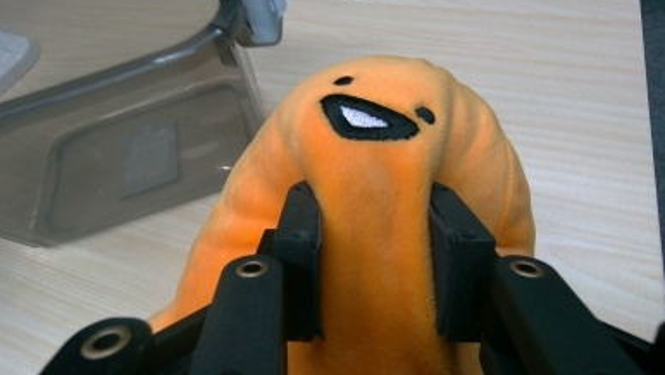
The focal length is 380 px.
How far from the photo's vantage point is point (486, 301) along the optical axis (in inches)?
2.88

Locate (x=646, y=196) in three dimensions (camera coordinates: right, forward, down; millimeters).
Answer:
(196, 230, 6)

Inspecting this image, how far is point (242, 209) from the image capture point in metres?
0.112

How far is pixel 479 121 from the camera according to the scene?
0.109m

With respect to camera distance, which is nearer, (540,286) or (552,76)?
(540,286)

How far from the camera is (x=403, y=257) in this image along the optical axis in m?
0.082

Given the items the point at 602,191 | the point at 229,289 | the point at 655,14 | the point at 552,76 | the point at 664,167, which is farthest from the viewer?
the point at 655,14

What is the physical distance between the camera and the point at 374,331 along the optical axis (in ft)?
0.269

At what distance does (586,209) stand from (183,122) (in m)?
0.248

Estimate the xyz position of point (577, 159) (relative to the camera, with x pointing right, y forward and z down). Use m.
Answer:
(0.166, 0.250, -0.019)

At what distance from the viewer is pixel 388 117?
92 millimetres

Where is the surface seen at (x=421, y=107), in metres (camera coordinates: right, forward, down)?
(0.023, 0.095, -0.020)

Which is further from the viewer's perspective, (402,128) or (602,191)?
(602,191)

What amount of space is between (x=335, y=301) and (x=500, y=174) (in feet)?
0.196

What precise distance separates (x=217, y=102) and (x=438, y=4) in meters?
0.260

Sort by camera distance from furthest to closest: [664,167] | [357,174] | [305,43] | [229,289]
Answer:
[664,167]
[305,43]
[357,174]
[229,289]

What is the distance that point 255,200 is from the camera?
11.0 cm

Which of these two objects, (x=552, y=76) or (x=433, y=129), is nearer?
(x=433, y=129)

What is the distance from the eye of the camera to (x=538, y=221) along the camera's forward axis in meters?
0.233

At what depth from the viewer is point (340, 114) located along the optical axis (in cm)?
9.4

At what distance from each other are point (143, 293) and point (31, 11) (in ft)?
1.501

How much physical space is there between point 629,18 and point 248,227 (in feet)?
1.227

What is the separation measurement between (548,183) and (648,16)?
4.490ft
